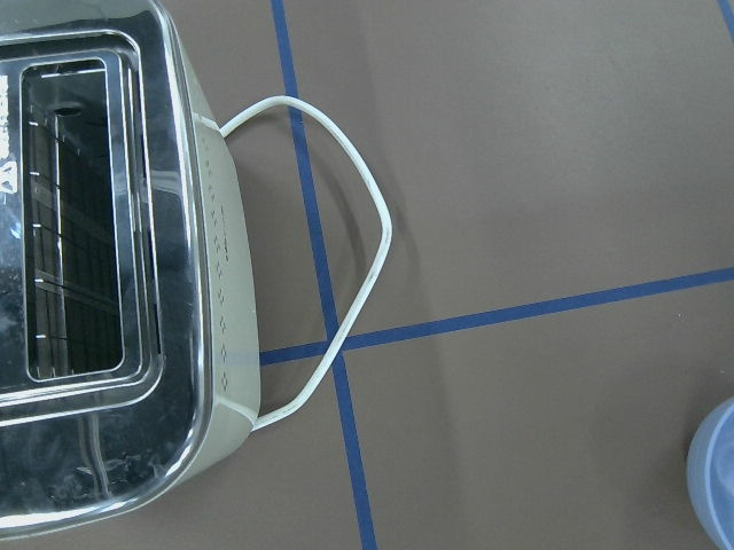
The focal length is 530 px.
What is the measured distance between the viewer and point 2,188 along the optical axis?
228mm

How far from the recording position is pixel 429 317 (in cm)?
40.9

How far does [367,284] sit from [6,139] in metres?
0.239

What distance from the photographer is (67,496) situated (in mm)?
200

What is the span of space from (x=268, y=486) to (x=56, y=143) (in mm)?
257

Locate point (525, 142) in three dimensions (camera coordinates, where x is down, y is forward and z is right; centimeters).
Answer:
(-11.2, 44.3, 13.2)

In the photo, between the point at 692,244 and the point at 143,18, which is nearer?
the point at 143,18

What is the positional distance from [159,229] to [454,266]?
0.814 feet

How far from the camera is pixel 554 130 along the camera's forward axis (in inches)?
17.59

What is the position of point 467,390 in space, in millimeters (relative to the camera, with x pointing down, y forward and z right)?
(85, 399, 75)

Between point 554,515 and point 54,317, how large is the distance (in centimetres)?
34.7

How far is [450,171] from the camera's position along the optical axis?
43.5 cm

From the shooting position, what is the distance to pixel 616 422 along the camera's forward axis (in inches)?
15.72

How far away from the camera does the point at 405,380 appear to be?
39.8 centimetres

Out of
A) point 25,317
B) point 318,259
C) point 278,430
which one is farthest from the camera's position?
point 318,259

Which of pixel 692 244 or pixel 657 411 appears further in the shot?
pixel 692 244

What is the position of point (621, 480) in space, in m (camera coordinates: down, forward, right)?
(0.150, 0.391, 0.187)

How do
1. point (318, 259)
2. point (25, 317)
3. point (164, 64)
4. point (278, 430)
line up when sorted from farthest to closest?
point (318, 259), point (278, 430), point (164, 64), point (25, 317)

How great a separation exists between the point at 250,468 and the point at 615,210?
0.348 m

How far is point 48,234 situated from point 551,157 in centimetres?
36.6

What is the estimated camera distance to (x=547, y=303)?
41.6cm

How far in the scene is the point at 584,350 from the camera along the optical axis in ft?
1.343

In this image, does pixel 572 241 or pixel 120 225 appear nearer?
pixel 120 225
